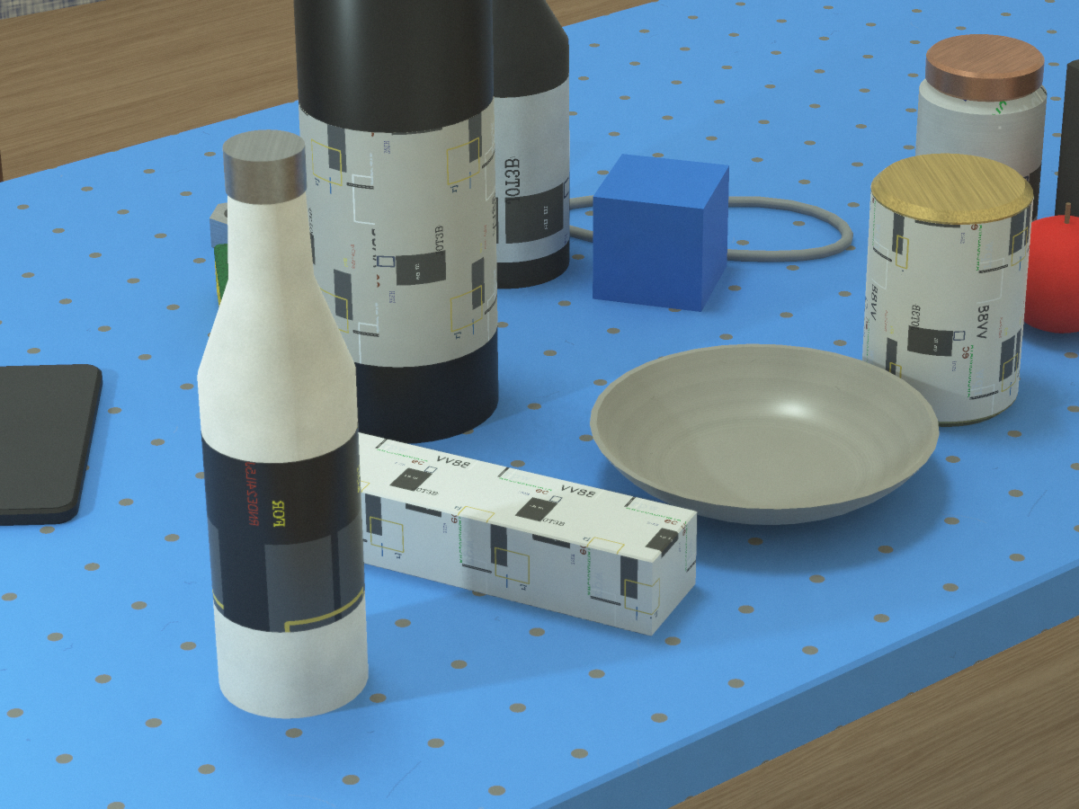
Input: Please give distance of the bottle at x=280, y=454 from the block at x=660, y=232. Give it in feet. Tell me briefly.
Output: approx 1.3 feet
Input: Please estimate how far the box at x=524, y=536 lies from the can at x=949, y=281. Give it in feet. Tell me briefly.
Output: 0.8 feet or so.
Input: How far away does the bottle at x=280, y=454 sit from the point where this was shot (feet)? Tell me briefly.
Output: Roughly 3.5 feet.
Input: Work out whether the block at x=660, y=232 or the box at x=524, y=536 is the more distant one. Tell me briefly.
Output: I think the block.
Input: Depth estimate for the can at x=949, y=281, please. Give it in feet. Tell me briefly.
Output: Close to 4.3 feet.
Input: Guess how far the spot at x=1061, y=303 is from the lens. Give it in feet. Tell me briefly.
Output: The depth is 4.6 feet.
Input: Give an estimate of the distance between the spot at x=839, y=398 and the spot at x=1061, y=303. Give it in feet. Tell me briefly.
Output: Around 0.5 feet.
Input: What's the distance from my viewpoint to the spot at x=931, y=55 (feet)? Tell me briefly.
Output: About 4.7 feet.
